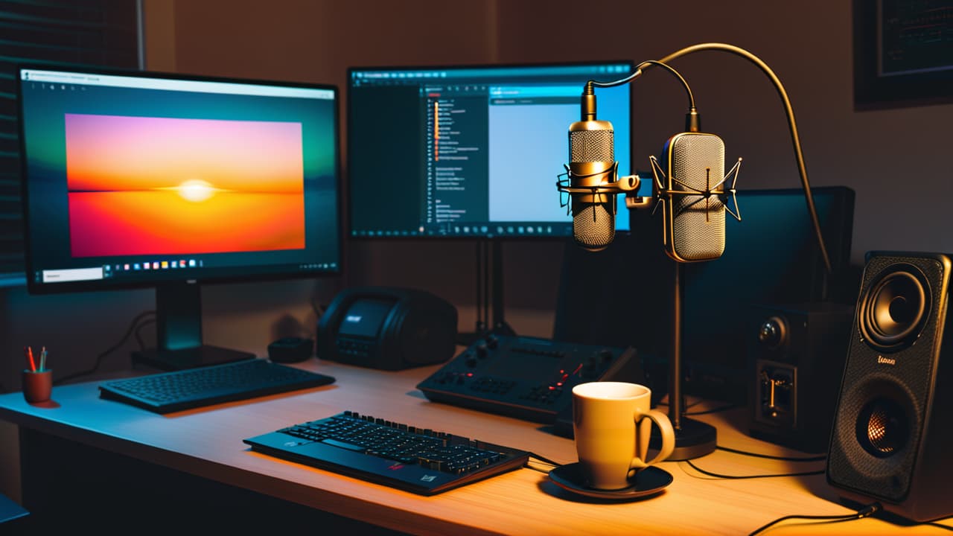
Prompt: How far away from the viewer does the black keyboard near x=390, y=451 sit?
Response: about 1.57 m

Prompt: What distance is there between the second computer monitor near x=473, y=147 and the black electronic box near x=387, y=328?
Response: about 0.34 m

Prompt: Could you estimate how far the second computer monitor near x=473, y=147 is from the camera?
Response: about 2.18 m

Prompt: the audio mixer near x=526, y=375 further than 4 m from cam
Response: no

Prompt: Find the depth of the black electronic box near x=387, y=328.
Response: about 2.08 m

